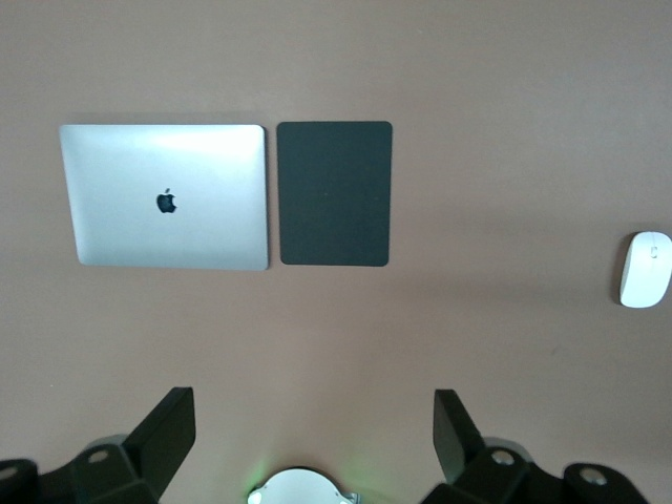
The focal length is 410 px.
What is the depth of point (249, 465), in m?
0.714
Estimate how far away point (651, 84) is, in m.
0.532
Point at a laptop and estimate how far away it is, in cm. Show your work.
Location: (164, 196)
Edges: (68, 196), (265, 197)
Span in the image = √((265 - 68)² + (197 - 196)²) = 197 px
Actual span ≈ 30.6 cm
Depth = focal length × actual span / span in the image = 410 × 30.6 / 197 = 63.7 cm
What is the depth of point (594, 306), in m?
0.607
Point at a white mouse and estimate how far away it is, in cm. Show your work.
Location: (647, 270)
Edges: (640, 307), (656, 232)
Span in the image = √((656 - 640)² + (307 - 232)²) = 77 px
Actual span ≈ 11.0 cm
Depth = focal length × actual span / span in the image = 410 × 11.0 / 77 = 58.6 cm
